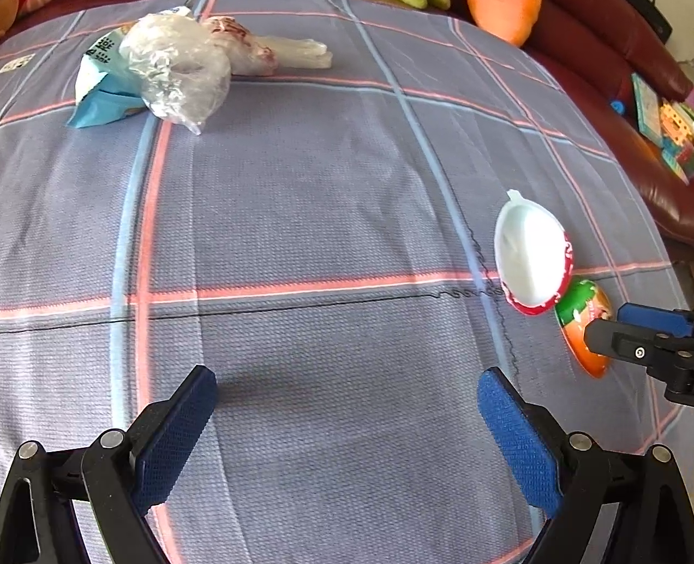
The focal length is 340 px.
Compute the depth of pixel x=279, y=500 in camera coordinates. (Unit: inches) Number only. 4.1
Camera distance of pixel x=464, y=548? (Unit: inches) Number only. 4.3
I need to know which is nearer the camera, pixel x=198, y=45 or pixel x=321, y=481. pixel x=321, y=481
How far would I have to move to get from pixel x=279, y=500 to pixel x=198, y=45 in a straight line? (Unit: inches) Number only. 8.9
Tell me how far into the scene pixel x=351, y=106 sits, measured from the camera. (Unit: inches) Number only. 8.1
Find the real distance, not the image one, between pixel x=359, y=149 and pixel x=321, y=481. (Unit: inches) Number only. 6.8
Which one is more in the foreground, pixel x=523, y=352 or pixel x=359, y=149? pixel x=523, y=352
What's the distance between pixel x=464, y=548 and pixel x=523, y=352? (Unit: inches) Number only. 4.1
